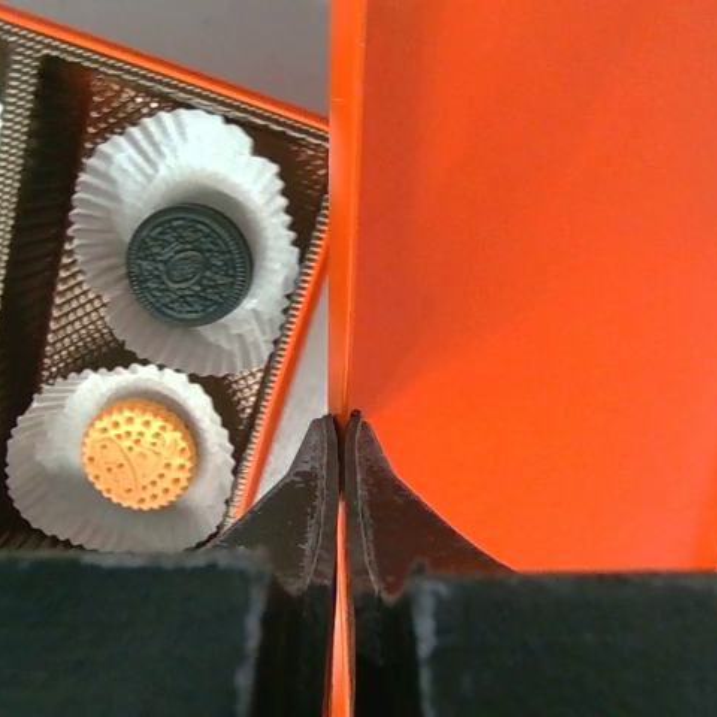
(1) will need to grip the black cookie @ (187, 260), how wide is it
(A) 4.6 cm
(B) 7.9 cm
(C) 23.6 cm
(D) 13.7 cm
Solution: (A)
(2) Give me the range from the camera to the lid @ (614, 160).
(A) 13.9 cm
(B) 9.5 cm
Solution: (A)
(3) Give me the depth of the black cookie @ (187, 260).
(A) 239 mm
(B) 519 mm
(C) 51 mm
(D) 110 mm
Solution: (A)
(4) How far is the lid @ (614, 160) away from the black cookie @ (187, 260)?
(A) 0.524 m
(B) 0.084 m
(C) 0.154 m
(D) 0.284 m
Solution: (C)
